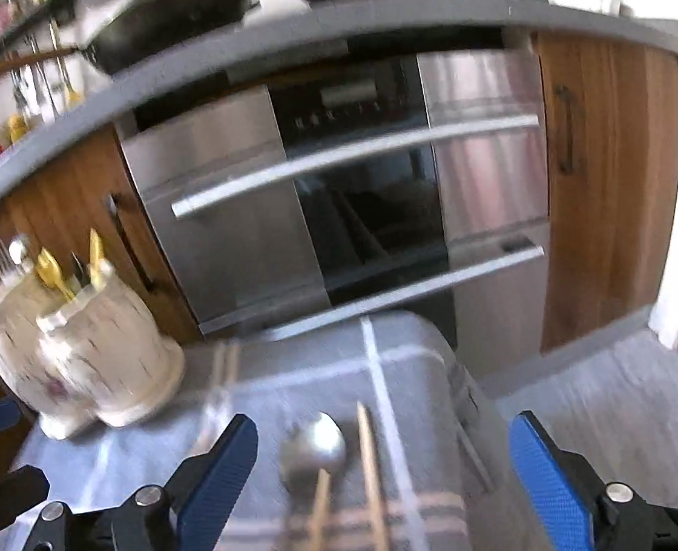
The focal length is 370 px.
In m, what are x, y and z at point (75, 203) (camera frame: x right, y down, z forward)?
(-0.366, -0.112, 0.415)

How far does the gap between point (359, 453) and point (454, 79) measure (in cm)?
46.9

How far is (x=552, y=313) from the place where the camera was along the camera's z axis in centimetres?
66.4

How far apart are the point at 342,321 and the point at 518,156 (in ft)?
1.201

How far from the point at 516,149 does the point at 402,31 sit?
0.252 metres

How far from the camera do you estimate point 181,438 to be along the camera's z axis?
242mm

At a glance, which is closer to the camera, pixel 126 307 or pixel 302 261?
pixel 126 307

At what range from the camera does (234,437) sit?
0.099 metres

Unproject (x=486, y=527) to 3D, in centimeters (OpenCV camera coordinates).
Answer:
(26.4, 45.8, 52.9)

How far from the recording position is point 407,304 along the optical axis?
1.895ft

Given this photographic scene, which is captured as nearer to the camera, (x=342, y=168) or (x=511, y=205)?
(x=342, y=168)

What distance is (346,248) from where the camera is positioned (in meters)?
0.530

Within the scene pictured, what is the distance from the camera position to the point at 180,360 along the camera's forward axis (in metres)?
0.289

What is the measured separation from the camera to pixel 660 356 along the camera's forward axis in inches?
27.05

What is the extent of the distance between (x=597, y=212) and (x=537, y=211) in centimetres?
15.9

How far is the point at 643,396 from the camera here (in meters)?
0.622

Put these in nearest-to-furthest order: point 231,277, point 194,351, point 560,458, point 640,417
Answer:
point 560,458 < point 194,351 < point 231,277 < point 640,417

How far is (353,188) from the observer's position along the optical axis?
493mm

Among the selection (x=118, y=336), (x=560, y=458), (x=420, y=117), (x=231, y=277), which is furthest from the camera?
(x=231, y=277)

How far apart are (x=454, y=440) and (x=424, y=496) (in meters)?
0.047

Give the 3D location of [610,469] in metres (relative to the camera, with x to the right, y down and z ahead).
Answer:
(0.538, 0.375, 0.520)

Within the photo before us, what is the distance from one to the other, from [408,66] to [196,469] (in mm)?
490

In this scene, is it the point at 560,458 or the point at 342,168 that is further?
the point at 342,168
